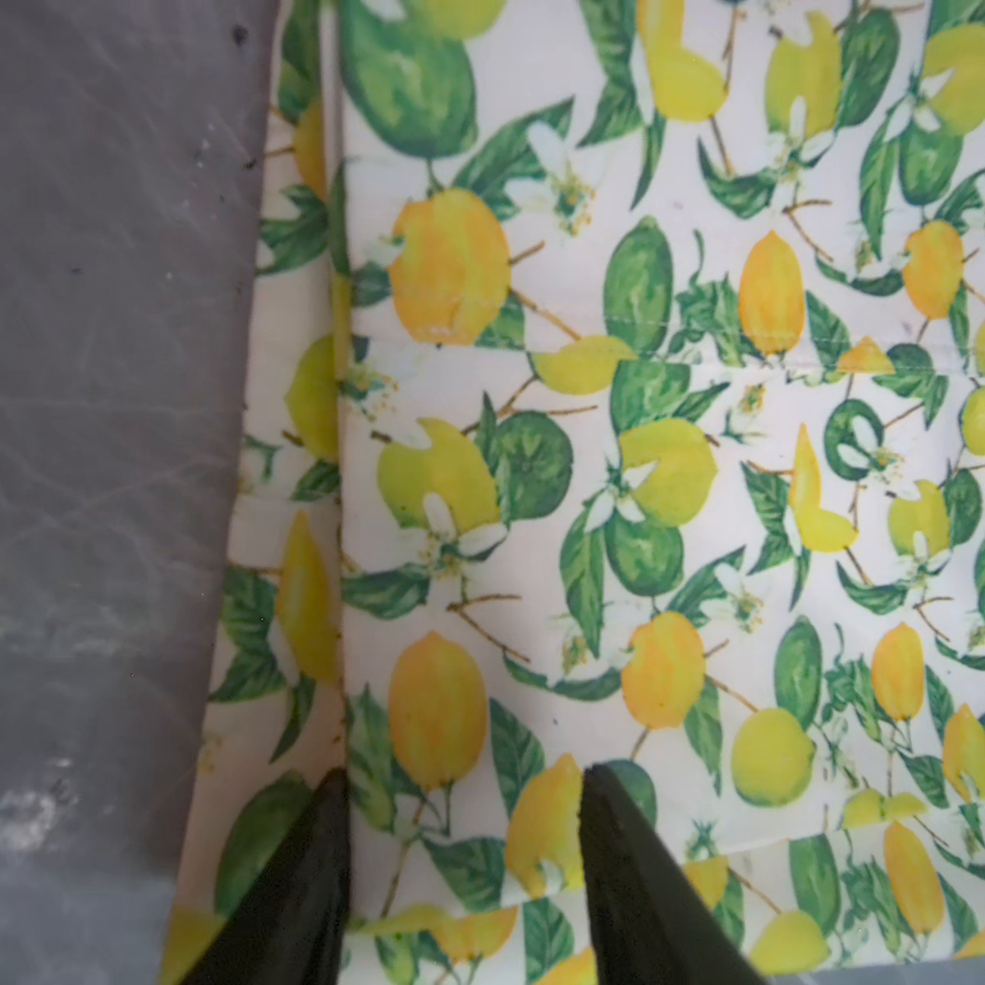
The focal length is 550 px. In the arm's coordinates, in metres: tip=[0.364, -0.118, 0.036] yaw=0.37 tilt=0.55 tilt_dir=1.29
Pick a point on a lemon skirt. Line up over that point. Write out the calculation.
Lemon skirt: at (762, 412)
Going straight down, the gripper lands at: (464, 777)
Error right in the picture ≈ 0.069 m
Error up in the picture ≈ 0.064 m
Picture right, in the arm's axes = (cos(yaw), sin(yaw)) = (cos(0.37), sin(0.37)) = (0.932, 0.362)
Picture up, in the arm's axes = (-sin(yaw), cos(yaw)) = (-0.362, 0.932)
Move = error right * picture right + error up * picture up = 0.069 * (0.932, 0.362) + 0.064 * (-0.362, 0.932) = (0.041, 0.085) m
Target = tip + move = (0.364, -0.118) + (0.041, 0.085) = (0.405, -0.033) m
Length of the move = sqrt(0.041^2 + 0.085^2) = 0.094 m
Lined up to begin with (within 0.02 m)? 0.094 >= 0.02, so no
